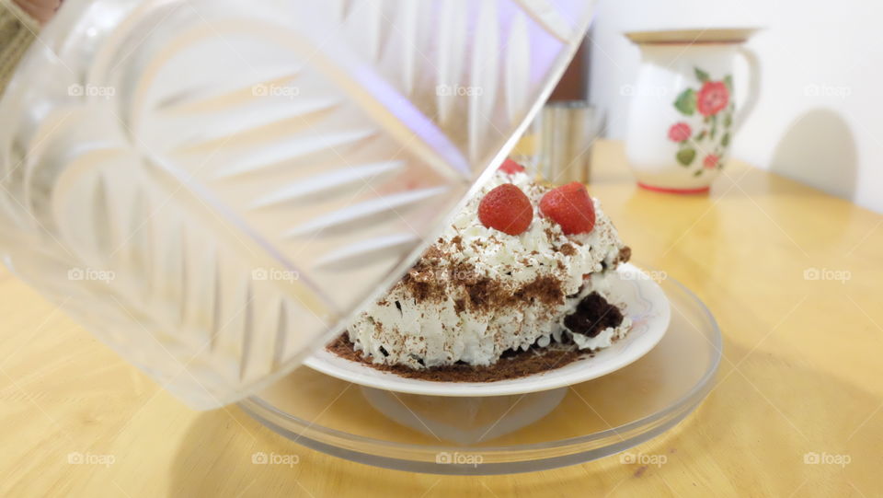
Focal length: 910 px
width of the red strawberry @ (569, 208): 1.2 inches.
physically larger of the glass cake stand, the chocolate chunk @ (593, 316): The glass cake stand.
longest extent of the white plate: 8.2 inches.
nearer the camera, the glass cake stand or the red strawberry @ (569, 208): The glass cake stand.
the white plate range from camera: 19.6 inches.
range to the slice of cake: 21.5 inches.
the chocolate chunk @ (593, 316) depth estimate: 22.3 inches.
